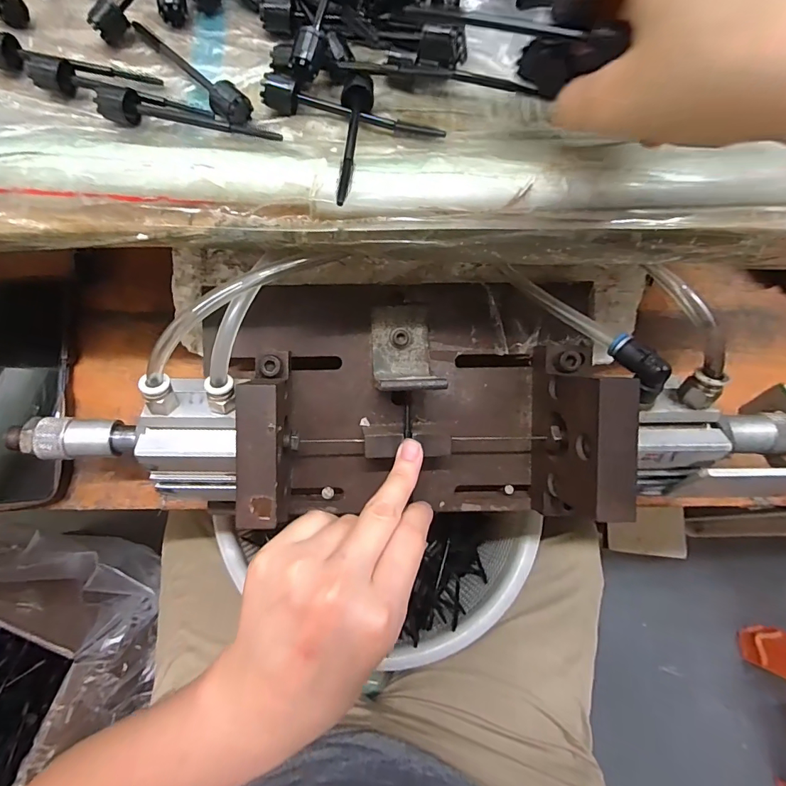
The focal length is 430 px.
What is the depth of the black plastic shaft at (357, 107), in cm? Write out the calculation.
Edges: (350, 76), (344, 202)
Real size ~ 5.4 cm
Apparent size = sqrt((350 - 344)**2 + (202 - 76)**2) = 126 px
Depth = focal length * real size / apparent size = 430 * 5.4 / 126 = 18.4 cm
